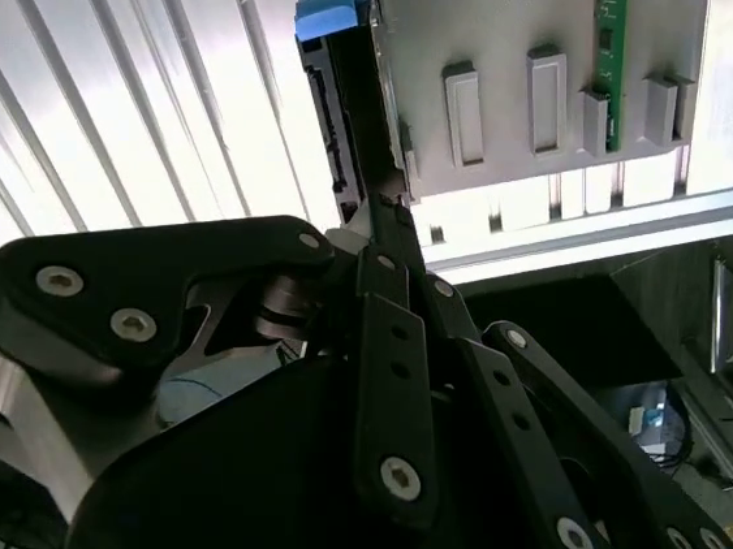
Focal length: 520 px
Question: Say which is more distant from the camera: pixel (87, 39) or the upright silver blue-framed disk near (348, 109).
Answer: pixel (87, 39)

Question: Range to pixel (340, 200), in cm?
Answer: roughly 17.2 centimetres

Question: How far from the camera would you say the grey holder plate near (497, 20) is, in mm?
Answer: roughly 273 millimetres

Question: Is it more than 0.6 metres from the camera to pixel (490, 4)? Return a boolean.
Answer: false

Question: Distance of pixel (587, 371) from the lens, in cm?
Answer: roughly 112.4 centimetres

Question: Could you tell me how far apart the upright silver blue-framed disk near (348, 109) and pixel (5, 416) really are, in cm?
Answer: roughly 11.6 centimetres

